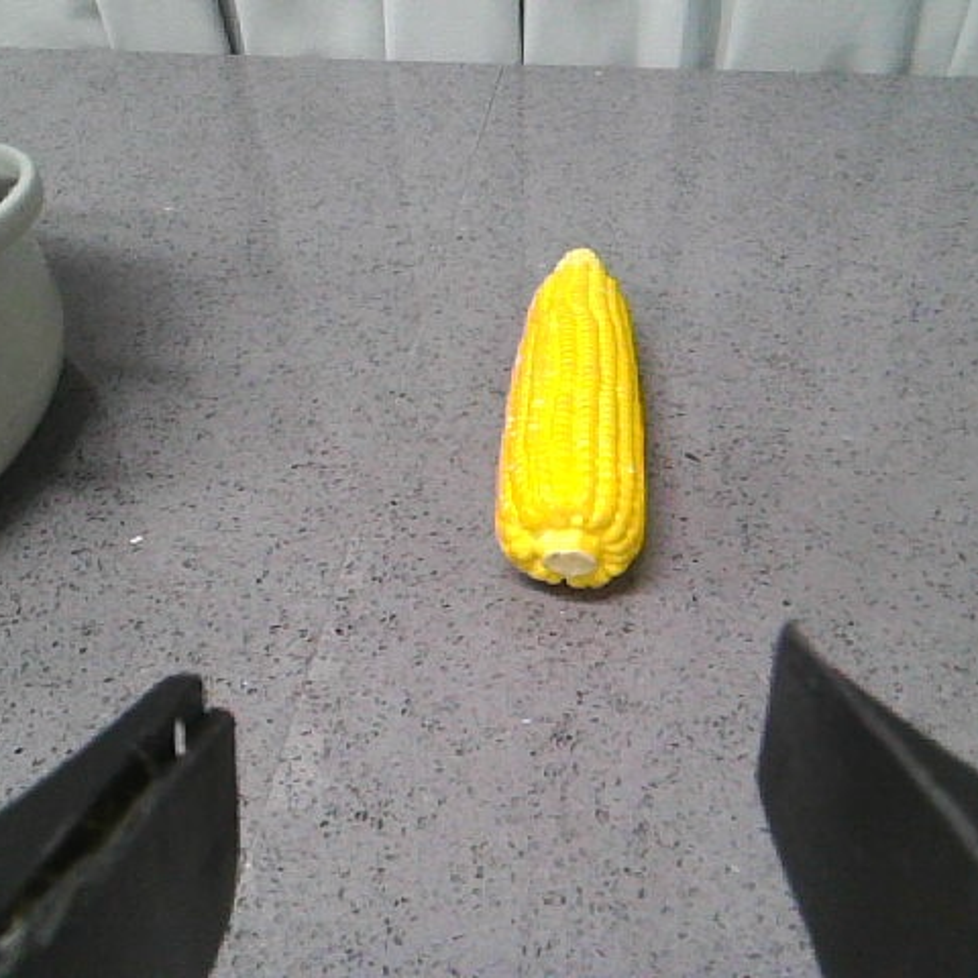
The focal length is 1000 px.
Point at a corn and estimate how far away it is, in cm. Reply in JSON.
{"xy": [571, 469], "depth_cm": 33.2}
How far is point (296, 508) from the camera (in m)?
0.384
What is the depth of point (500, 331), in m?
0.461
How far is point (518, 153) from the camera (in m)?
0.580
